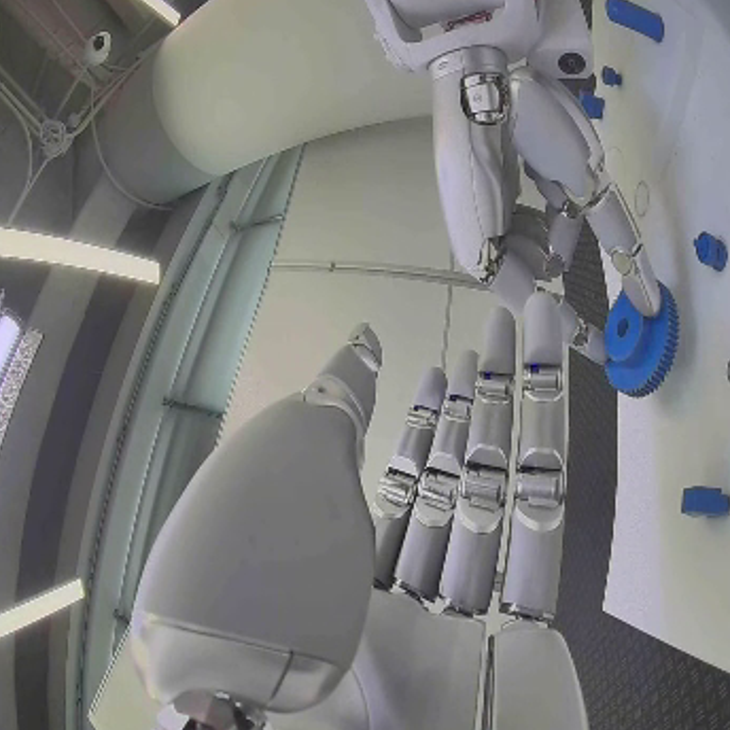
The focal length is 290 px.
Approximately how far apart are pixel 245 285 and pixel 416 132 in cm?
128.7

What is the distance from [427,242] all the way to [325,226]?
54.5 centimetres

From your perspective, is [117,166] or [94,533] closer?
[94,533]

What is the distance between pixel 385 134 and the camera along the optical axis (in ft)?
5.290

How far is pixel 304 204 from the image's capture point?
1.584 metres

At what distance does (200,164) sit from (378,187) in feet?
3.825

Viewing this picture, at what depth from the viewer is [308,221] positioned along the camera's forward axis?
5.027ft

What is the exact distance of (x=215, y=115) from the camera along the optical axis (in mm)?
1325

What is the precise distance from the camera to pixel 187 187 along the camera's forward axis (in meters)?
1.679

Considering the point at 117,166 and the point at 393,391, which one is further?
the point at 117,166

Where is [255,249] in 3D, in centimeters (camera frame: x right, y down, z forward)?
(-70.2, -62.9, 177.6)

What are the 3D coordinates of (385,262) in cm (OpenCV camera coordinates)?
(9.6, -38.2, 131.8)

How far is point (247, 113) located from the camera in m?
1.363

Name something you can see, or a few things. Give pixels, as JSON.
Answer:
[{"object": "gear", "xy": [635, 334]}]

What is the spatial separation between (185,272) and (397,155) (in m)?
1.430

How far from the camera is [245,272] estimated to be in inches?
68.61

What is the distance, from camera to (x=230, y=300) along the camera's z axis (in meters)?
1.710
